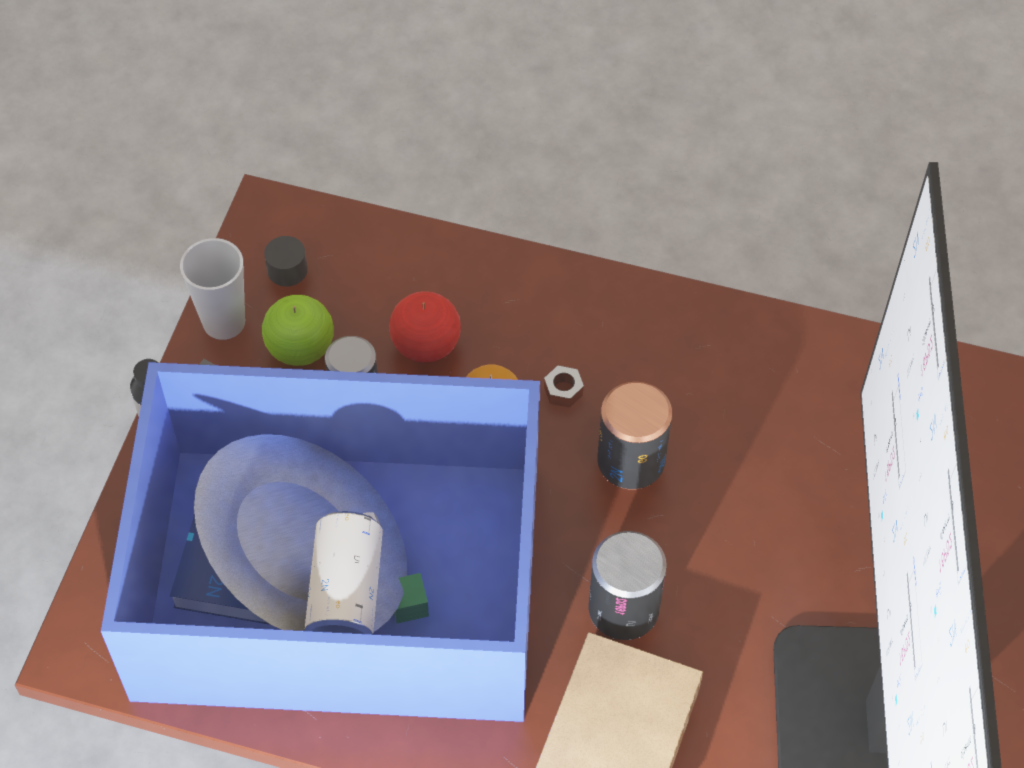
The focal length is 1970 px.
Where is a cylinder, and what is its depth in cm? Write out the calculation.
Position in the image: (286, 261)
Edge pixels: (281, 236), (290, 285)
Apparent size = √((290 − 281)² + (285 − 236)²) = 50 px
Real size ≈ 5.7 cm
Distance from the camera = focal length × real size / apparent size = 1970 × 5.7 / 50 = 224.6 cm
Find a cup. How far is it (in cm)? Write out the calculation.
Position in the image: (216, 286)
Edge pixels: (188, 290), (243, 287)
Apparent size = √((243 − 188)² + (290 − 287)²) = 55 px
Real size ≈ 6.0 cm
Distance from the camera = focal length × real size / apparent size = 1970 × 6.0 / 55 = 214.9 cm
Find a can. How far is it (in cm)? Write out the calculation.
Position in the image: (344, 574)
Edge pixels: (338, 632), (350, 511)
Apparent size = √((350 − 338)² + (632 − 511)²) = 122 px
Real size ≈ 12.4 cm
Distance from the camera = focal length × real size / apparent size = 1970 × 12.4 / 122 = 200.2 cm
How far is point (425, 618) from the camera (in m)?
2.043
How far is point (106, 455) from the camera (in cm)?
288.5
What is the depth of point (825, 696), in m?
1.992
